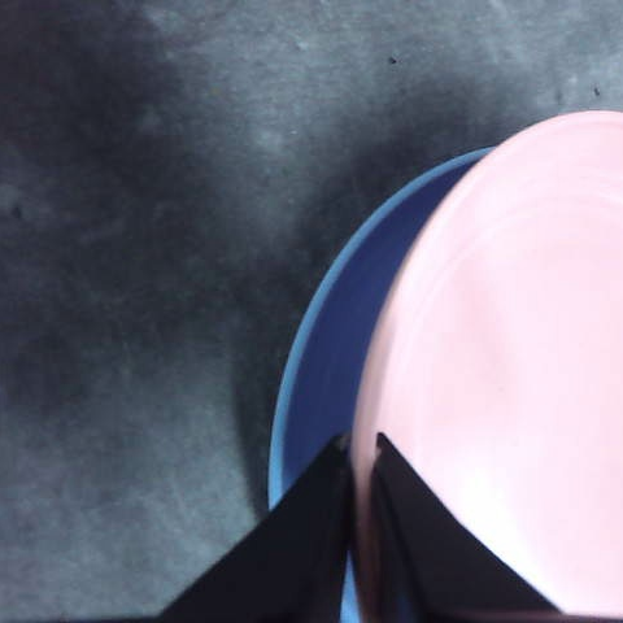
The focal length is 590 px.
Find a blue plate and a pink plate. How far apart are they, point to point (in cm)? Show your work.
Blue plate: at (343, 317), depth: about 18.1 cm
Pink plate: at (565, 369), depth: about 15.2 cm
Difference in the image plane: about 5.9 cm
Depth difference = 18.1 - 15.2 = 2.9 cm
Distance = sqrt(difference in the image plane^2 + depth difference^2) = sqrt(5.9^2 + 2.9^2) = 6.6 cm
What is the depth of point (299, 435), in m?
0.170
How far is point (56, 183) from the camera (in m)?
0.157
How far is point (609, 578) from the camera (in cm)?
15.5
